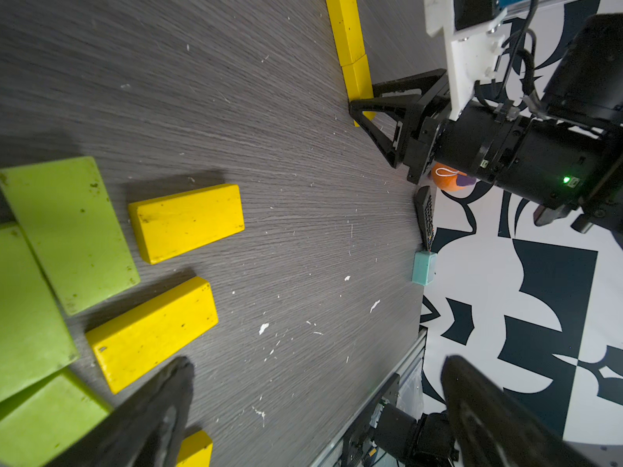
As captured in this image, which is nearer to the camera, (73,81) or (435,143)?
(73,81)

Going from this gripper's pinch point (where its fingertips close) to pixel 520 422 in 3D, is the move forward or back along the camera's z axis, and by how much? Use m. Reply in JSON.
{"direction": "back", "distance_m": 0.029}

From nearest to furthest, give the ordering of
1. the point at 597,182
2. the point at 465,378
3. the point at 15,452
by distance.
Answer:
the point at 465,378 < the point at 15,452 < the point at 597,182

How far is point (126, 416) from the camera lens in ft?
0.228

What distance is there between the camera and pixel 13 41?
0.099m

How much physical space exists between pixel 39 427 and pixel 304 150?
221mm

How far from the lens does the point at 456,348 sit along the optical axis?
0.669m

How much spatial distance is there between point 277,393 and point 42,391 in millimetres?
187

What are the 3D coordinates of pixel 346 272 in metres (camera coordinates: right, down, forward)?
(0.045, 0.045, 0.332)

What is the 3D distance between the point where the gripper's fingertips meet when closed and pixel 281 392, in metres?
0.197

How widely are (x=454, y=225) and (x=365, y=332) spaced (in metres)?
0.402

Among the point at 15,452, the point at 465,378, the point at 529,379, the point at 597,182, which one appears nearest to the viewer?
the point at 465,378

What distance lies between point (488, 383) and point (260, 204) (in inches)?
6.69

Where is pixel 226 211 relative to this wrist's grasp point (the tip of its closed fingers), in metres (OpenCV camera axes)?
(-0.055, -0.061, 0.070)

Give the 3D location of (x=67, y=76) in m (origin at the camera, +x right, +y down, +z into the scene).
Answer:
(-0.106, -0.064, 0.111)

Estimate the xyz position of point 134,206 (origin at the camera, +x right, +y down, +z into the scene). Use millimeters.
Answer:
(-88, -13, 130)

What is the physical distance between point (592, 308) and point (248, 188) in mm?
692

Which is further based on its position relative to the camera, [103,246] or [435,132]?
[435,132]

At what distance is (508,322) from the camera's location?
1.952 feet

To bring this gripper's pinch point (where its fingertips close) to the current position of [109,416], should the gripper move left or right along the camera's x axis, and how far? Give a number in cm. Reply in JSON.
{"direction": "left", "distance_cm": 5.3}

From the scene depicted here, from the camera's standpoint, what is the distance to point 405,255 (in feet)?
1.661

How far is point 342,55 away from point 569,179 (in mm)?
214

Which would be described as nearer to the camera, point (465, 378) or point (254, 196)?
point (465, 378)

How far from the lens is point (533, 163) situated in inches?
7.90

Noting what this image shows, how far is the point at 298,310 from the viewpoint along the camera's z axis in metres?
0.266

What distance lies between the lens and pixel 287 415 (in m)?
0.277

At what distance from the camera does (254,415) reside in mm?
238
